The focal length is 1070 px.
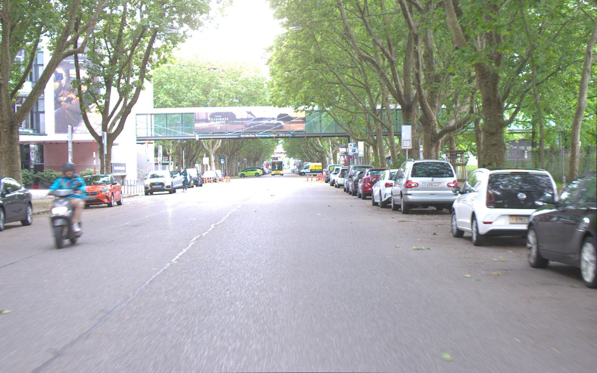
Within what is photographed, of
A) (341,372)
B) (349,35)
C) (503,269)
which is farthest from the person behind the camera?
(349,35)

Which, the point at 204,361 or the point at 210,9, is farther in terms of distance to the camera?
the point at 210,9

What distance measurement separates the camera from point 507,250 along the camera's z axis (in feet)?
61.8

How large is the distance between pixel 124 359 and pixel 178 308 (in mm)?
2868

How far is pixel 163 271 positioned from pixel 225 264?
1295mm

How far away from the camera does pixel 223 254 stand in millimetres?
17756

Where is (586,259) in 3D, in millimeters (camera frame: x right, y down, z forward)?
(3418, 901, 12553)

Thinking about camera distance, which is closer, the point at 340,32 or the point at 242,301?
the point at 242,301

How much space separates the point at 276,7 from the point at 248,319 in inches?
2042

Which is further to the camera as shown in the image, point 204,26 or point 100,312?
point 204,26

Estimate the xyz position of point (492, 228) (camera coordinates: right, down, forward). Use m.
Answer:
(3.57, 0.84, 19.41)

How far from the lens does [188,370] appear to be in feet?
25.9

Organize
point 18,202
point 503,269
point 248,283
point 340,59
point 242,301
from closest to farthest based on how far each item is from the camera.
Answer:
point 242,301
point 248,283
point 503,269
point 18,202
point 340,59

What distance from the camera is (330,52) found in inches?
2716

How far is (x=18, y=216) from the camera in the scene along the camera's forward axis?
28.4 m

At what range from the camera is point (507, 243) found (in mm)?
20550

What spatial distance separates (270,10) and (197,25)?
14.4 feet

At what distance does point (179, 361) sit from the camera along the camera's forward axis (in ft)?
27.0

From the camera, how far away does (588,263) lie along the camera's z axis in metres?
14.7

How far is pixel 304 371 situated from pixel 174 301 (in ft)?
14.0

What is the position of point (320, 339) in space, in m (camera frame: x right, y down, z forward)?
(0.21, 1.35, 9.20)

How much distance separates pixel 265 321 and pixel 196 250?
28.0 feet

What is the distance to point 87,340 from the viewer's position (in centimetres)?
935
